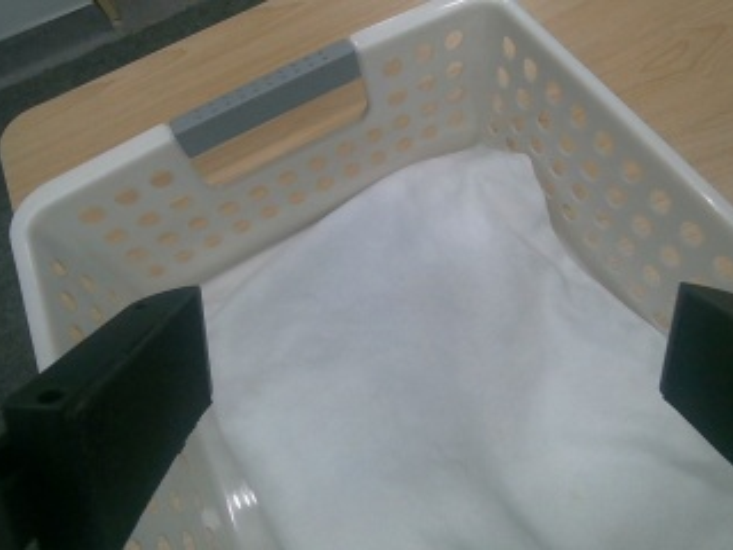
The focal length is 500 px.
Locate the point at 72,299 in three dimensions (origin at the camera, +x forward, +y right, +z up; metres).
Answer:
(0.182, -0.107, -0.009)

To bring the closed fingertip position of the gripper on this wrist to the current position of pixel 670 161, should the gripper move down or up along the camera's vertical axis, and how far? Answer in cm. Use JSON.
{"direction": "up", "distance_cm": 4.3}

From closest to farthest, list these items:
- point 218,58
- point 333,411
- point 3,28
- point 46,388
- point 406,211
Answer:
1. point 46,388
2. point 333,411
3. point 406,211
4. point 218,58
5. point 3,28

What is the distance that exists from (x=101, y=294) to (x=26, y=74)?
134.9 cm

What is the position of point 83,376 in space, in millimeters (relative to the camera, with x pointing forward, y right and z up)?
(65, -37, -13)

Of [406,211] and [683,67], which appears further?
[683,67]

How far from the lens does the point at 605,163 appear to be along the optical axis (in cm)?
18.2

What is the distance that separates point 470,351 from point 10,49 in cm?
146.3

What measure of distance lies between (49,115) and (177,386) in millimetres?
313

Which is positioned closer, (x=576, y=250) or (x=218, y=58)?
(x=576, y=250)

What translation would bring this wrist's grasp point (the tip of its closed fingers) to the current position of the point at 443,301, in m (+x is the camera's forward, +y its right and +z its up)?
(0.090, 0.018, -0.004)

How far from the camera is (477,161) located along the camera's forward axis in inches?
8.82

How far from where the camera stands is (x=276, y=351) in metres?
0.210

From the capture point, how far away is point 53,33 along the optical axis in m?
1.217

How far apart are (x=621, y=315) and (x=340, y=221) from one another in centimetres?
12.7

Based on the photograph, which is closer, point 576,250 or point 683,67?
point 576,250

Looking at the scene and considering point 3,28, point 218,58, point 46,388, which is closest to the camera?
point 46,388

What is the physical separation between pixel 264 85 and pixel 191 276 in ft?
0.335

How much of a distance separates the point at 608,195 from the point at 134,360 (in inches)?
7.07

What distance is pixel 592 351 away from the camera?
0.198 meters

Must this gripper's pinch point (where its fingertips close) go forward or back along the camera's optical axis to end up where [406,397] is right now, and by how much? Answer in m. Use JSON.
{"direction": "forward", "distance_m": 0.082}

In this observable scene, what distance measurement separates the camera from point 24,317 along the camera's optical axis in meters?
0.944

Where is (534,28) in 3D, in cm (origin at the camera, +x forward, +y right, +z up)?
(18.8, 6.5, 9.5)

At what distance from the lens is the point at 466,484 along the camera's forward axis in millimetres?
178

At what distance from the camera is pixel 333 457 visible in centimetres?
19.3

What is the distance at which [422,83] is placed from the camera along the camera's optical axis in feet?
0.730

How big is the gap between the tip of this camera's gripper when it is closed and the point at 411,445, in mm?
96
